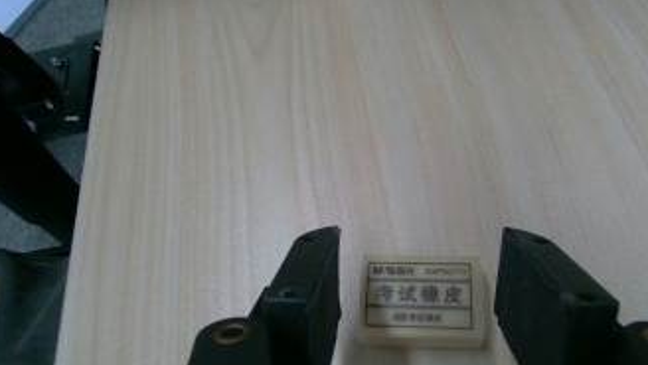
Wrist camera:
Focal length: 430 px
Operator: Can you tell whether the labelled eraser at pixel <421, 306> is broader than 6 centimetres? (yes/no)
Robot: No
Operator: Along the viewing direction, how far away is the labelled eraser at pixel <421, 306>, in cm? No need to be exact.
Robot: Somewhere near 11 centimetres.
